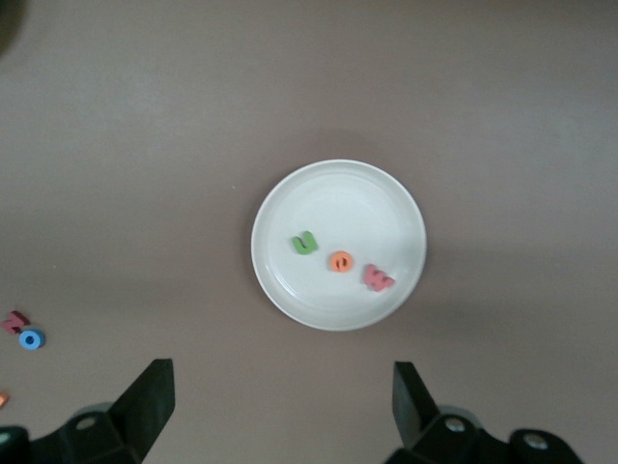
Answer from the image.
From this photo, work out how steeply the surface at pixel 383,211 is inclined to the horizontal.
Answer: 11°
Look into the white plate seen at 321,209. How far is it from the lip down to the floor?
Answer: 17 millimeters
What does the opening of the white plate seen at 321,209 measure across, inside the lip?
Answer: 186 millimeters
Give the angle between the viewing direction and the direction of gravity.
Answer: 10°
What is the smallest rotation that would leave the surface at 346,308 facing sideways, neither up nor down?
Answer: 76°
